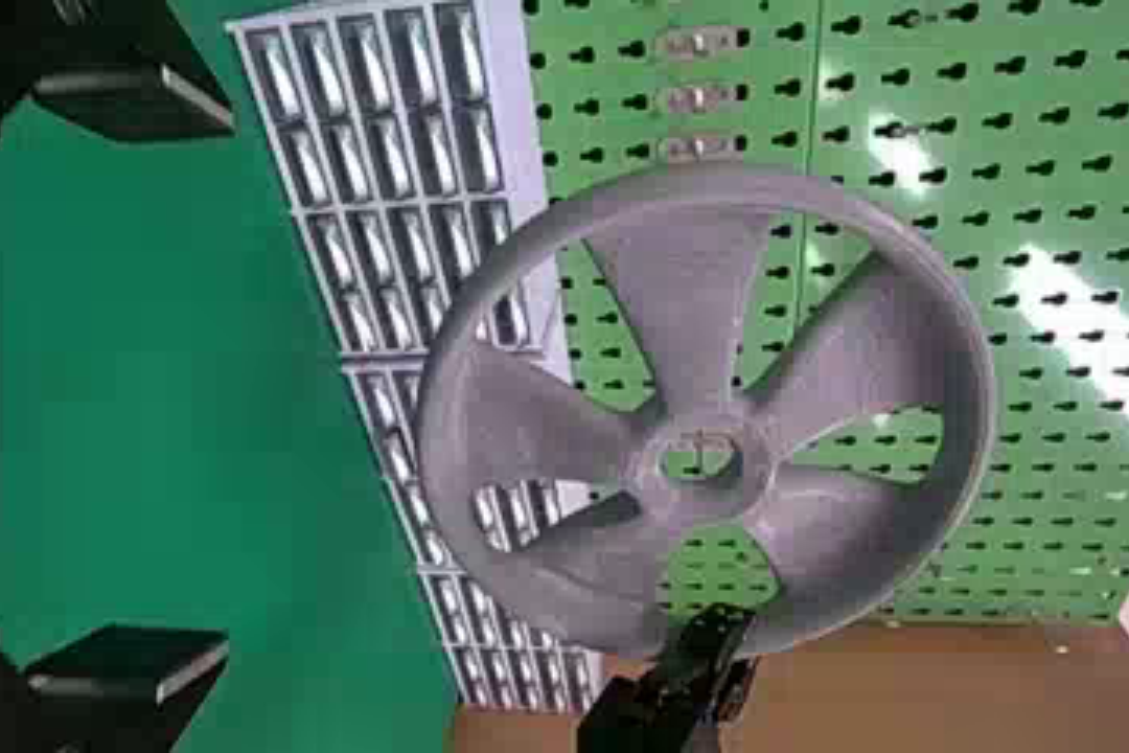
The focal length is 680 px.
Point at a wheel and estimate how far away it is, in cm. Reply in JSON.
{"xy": [889, 352], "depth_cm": 32.7}
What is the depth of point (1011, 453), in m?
0.86
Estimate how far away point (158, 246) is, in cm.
49.6
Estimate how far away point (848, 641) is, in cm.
106.5
